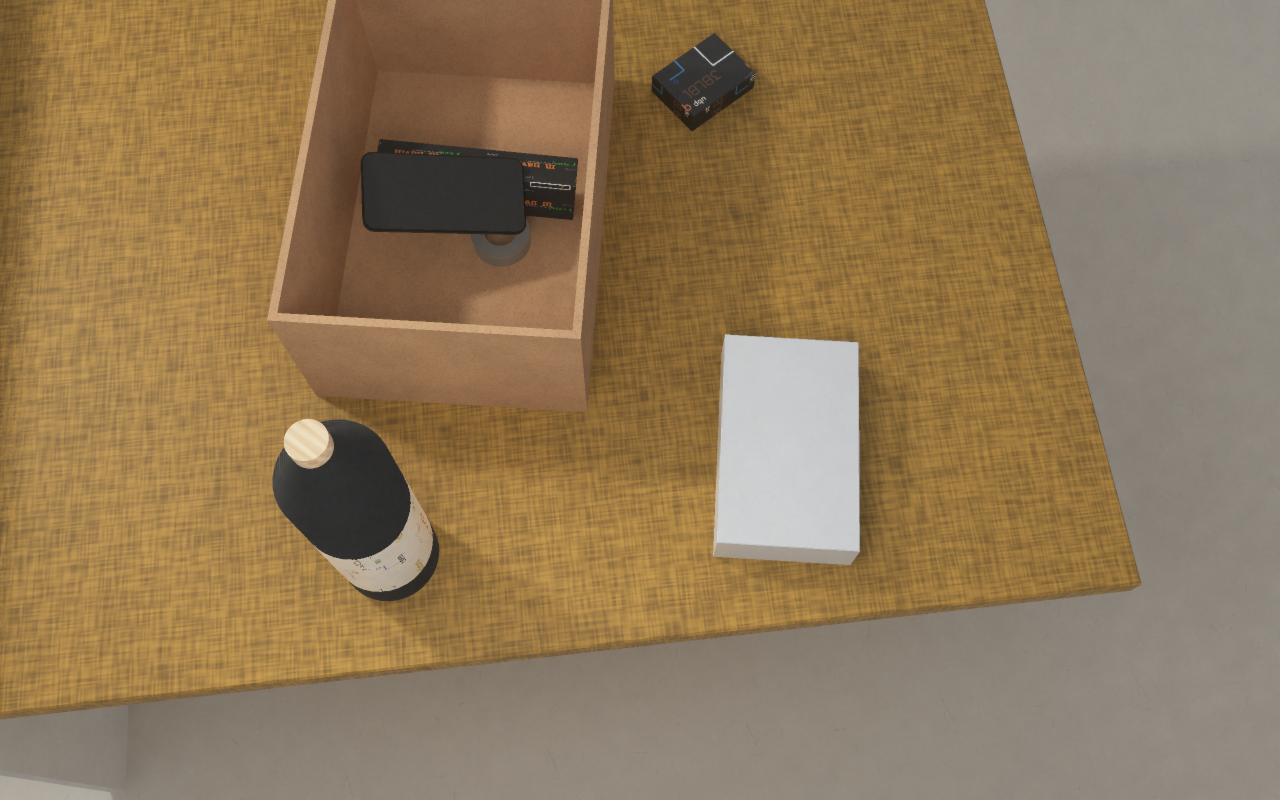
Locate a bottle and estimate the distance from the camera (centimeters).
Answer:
(355, 507), 86.2 centimeters

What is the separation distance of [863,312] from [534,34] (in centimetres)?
43.2

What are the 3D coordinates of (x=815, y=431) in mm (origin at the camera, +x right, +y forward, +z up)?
(159, 1095, -29)

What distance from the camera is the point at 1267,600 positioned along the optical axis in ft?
5.70

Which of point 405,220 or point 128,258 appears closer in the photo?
point 405,220

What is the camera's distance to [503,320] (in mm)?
1185

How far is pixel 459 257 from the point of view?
121.0 cm

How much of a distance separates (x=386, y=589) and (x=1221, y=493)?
1316 mm

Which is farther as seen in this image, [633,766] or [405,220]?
[633,766]

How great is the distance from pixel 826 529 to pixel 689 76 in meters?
0.51

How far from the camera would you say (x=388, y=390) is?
1.13 meters

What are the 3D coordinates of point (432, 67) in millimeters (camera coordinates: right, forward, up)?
(-219, 1279, 352)

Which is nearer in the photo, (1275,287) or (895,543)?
(895,543)

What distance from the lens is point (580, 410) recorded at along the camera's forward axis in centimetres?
115.2

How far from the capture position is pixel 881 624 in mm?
1719

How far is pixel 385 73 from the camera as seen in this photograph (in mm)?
1290

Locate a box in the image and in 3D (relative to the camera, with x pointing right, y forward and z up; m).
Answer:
(703, 81), at (0.066, 1.260, 0.332)

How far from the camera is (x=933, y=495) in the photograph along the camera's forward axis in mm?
1127

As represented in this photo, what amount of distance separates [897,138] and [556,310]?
406 mm
